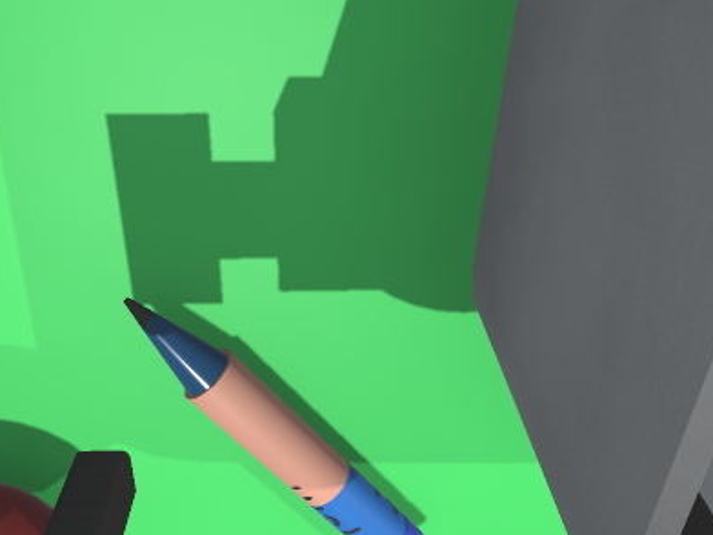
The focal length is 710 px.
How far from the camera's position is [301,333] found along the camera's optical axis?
0.536 ft

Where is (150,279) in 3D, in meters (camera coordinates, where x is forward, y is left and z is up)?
(0.154, 0.045, -0.003)

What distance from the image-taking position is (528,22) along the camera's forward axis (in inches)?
4.90

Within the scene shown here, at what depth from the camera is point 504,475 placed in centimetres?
19.0

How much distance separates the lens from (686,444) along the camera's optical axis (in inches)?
2.90

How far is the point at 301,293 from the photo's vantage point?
6.23 inches

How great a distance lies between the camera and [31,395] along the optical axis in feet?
0.547

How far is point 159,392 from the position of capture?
169mm

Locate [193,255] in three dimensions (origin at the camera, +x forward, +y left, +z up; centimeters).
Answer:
(15.2, 3.5, 0.2)

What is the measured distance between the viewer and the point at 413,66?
135 mm
